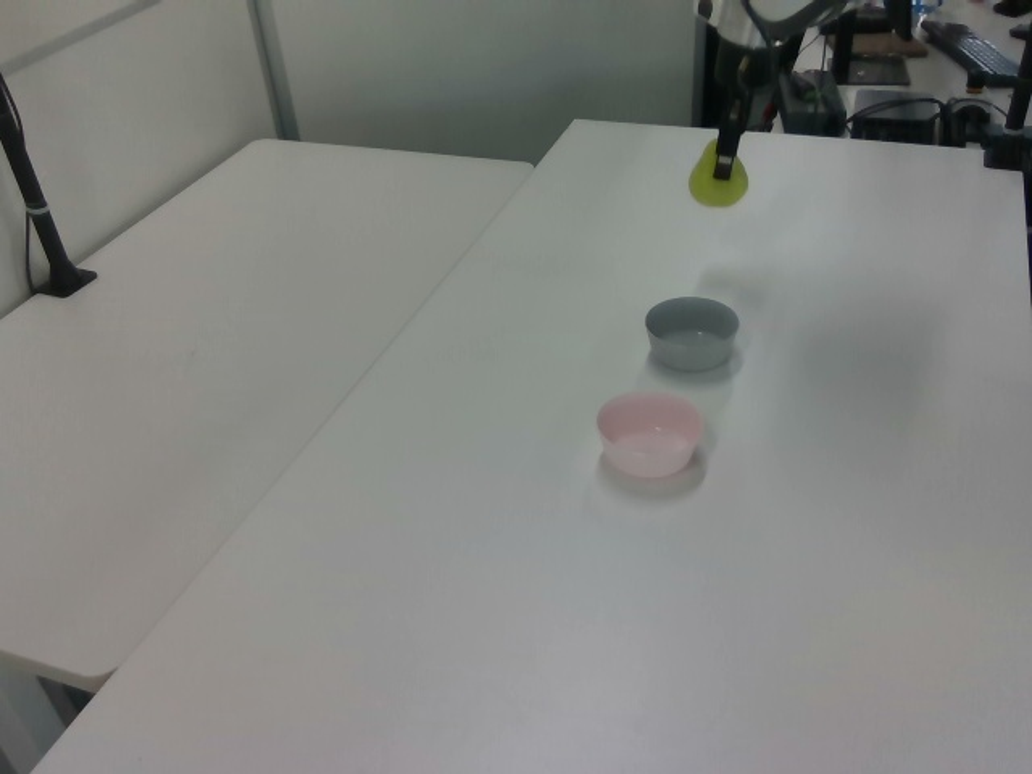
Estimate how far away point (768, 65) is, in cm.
120.4
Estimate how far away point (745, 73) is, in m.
1.205
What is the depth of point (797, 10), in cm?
102.2
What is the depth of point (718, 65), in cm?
122.6
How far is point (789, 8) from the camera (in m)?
1.023
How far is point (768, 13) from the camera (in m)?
1.039
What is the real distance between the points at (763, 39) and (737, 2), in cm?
5.3
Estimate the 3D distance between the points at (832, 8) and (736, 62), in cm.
19.8
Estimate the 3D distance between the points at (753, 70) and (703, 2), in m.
0.110
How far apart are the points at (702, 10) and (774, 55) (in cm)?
11.0
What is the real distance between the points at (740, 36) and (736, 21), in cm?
1.8
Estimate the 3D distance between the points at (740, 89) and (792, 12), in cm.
19.6
